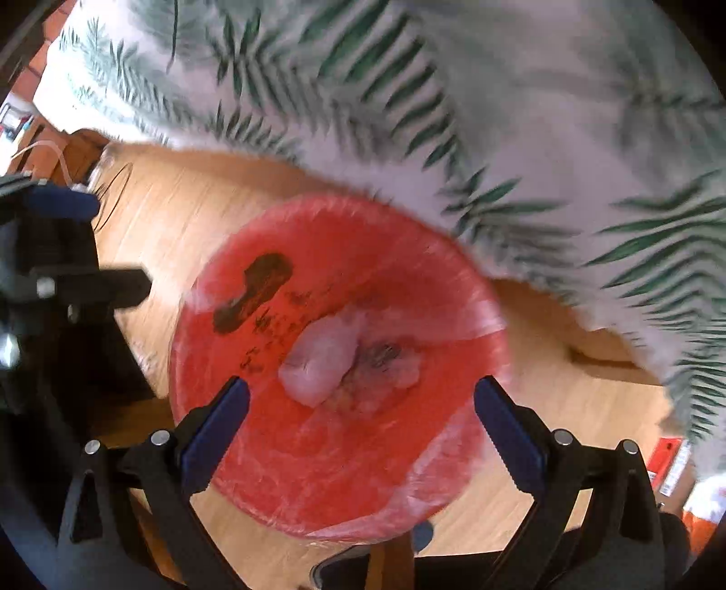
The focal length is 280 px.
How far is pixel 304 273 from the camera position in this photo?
11.93 inches

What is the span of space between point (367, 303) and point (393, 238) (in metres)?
0.179

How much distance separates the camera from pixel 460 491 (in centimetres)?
17.0

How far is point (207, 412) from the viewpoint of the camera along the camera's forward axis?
0.257ft

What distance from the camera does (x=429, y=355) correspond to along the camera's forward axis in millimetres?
289

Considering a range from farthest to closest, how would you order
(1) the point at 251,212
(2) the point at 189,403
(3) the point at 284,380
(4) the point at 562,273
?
(1) the point at 251,212 → (3) the point at 284,380 → (2) the point at 189,403 → (4) the point at 562,273

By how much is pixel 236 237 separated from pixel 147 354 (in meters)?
0.564

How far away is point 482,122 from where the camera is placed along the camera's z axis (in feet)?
0.264

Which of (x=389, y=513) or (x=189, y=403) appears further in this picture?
(x=189, y=403)

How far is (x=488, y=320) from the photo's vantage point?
7.45 inches

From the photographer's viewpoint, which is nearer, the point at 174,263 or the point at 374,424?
the point at 374,424

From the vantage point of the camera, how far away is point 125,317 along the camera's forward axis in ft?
1.876

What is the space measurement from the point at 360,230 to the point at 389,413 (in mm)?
297

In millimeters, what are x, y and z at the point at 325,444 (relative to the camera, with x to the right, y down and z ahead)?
(-45, 190, 340)

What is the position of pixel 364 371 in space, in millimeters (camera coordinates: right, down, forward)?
(9, 109, 428)

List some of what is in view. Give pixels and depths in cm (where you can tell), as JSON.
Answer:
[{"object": "clear bag", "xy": [327, 463]}, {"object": "white plastic bag", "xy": [320, 363], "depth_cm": 36.6}]

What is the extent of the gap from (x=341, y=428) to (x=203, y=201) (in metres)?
0.587

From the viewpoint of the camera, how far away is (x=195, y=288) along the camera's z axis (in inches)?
8.71
